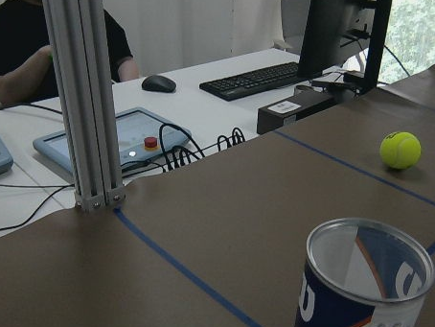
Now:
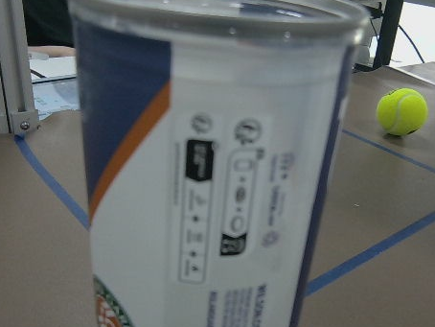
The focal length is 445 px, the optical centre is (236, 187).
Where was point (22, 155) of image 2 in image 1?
[123, 225]
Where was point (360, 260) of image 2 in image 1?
hidden
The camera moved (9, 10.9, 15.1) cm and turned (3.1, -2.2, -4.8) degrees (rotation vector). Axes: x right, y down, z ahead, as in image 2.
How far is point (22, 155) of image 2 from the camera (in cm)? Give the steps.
Same point in image 1: (123, 225)
Lens distortion: small
With the camera's turn undone = (123, 225) rotated by (-3.1, 2.2, 4.8) degrees = (137, 240)
Shift in x = 137 − 22 = 115 px
Pixels from centre = 137 − 236 = -99 px
Depth = (focal length × move right − pixels from centre × move ahead) ÷ shift = (445 × 9 − (-99) × 15.1) ÷ 115 = (4005 − (-1494.9)) ÷ 115 = 5499.9 ÷ 115 = 47.8 cm
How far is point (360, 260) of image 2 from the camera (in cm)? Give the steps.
Same point in image 1: hidden, so can't triangulate
Depth by eye ≈ 37.5 cm
